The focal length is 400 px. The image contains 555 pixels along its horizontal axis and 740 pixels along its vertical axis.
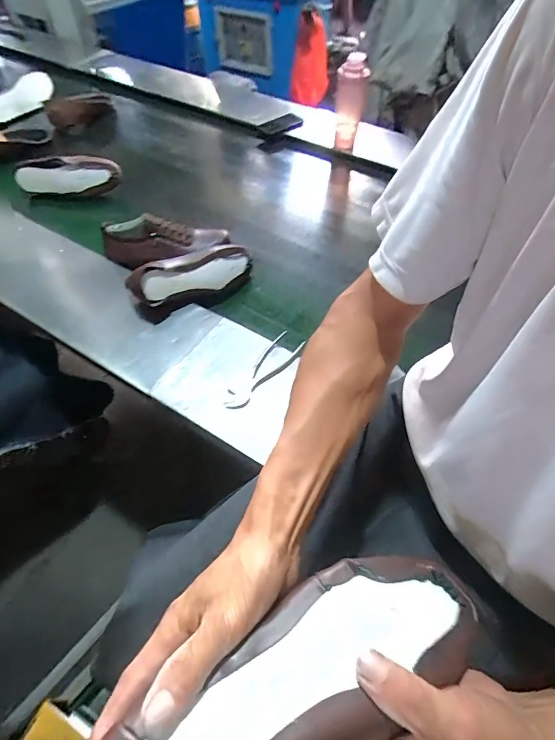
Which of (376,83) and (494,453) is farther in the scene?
(376,83)

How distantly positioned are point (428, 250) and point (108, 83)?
1.769m

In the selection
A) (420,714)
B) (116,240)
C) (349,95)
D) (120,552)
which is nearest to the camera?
(420,714)

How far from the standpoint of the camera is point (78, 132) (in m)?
1.405

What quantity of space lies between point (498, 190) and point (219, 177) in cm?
138.3

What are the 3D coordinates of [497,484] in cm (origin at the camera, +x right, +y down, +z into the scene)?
(17.9, 9.3, 32.2)

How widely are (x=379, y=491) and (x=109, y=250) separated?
2.580 ft

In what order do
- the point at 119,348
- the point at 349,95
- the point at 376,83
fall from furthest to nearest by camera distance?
1. the point at 376,83
2. the point at 349,95
3. the point at 119,348

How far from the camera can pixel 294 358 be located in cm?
76.0

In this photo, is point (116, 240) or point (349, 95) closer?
point (116, 240)

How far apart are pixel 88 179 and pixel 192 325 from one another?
62.4 cm

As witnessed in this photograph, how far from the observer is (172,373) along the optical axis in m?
0.749

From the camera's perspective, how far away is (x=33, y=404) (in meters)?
1.048

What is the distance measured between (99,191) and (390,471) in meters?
1.135

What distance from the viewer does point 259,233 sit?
100.6 centimetres

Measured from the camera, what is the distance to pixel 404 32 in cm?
154.8

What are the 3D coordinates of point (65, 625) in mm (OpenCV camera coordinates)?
(-677, 815, 1266)

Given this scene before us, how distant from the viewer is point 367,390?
374 millimetres

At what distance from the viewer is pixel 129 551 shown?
1.376 metres

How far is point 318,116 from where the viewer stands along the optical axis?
1417mm

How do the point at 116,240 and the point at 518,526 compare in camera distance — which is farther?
the point at 116,240

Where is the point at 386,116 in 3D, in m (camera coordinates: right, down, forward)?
(0.442, -1.025, 1.605)

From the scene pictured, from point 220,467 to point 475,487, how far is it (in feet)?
4.057
